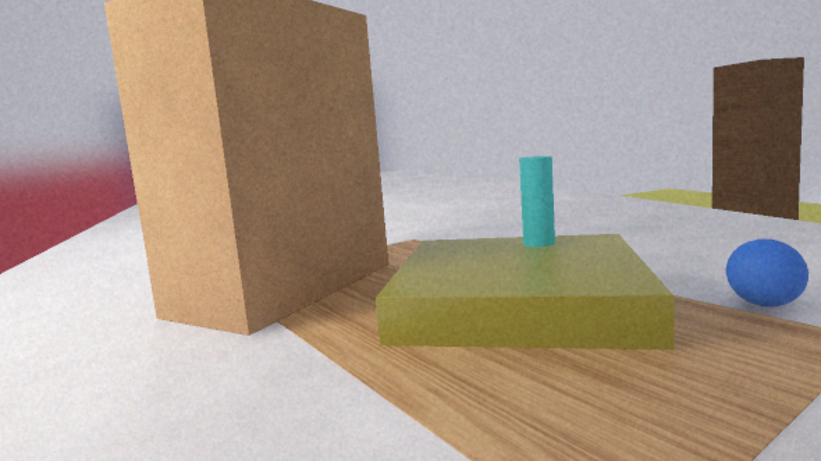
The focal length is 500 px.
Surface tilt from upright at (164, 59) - 0°
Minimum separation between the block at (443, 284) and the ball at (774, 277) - 0.047 m
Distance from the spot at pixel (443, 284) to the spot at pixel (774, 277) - 0.183 m
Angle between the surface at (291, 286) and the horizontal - 90°
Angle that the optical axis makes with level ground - 11°
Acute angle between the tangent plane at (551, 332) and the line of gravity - 0°
